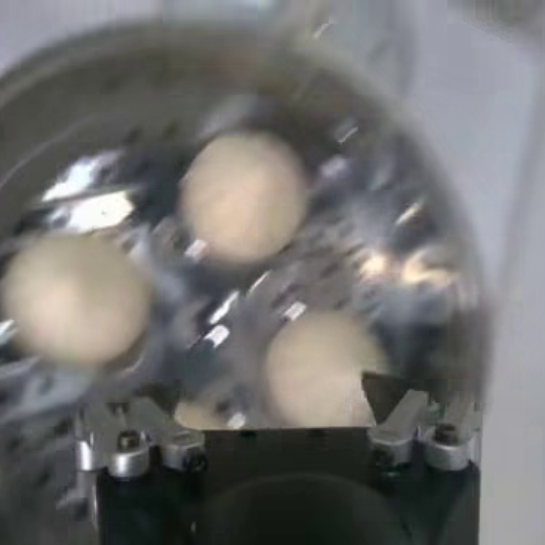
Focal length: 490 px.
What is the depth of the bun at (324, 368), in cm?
29.1
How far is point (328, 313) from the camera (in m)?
0.302
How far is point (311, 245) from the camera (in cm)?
32.1
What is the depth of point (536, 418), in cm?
51.3
